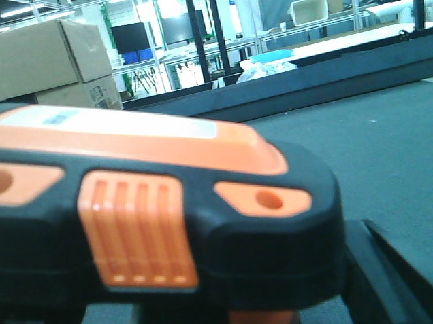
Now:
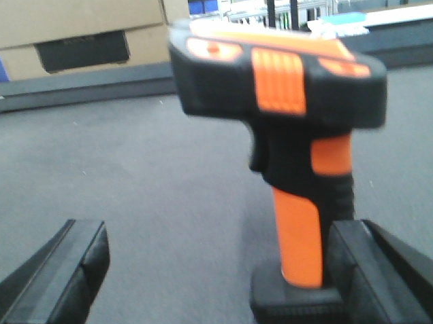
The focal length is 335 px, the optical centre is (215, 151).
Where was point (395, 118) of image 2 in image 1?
[333, 161]
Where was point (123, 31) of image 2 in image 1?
[34, 95]
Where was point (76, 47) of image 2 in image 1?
out of view
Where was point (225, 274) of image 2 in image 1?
out of view
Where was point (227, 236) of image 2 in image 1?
out of view
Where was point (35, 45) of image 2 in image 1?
out of view
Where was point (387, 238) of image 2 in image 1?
on the gripper
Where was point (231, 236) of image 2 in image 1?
out of view
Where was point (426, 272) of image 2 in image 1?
on the gripper
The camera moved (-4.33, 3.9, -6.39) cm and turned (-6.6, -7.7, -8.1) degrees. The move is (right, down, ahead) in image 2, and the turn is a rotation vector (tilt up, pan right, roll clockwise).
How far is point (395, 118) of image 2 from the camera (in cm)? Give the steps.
In image 1: (333, 161)
Lens distortion: small
With the camera's turn undone = (333, 161) rotated by (6.6, 7.7, 8.1) degrees = (386, 143)
Disparity in y = 143 − 118 = 25 px
Pixels from centre = 143 − 151 = -8 px
Depth = (focal length × move down − pixels from centre × move ahead) / disparity = (335 × 3.9 − (-8) × (-6.39)) / 25 = (1306.5 − 51.12) / 25 = 1255.38 / 25 = 50.2 cm
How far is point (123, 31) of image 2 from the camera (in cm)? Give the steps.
In image 1: (34, 95)
Lens distortion: small
With the camera's turn undone = (34, 95) rotated by (6.6, 7.7, 8.1) degrees = (96, 38)
Disparity in x = 96 − 123 = -27 px
Pixels from centre = 96 − 215 = -119 px
Depth = (focal length × move right − pixels from centre × move ahead) / disparity = (335 × (-4.33) − (-119) × (-6.39)) / (-27) = (-1450.55 − 760.41) / (-27) = -2210.96 / (-27) = 81.9 cm
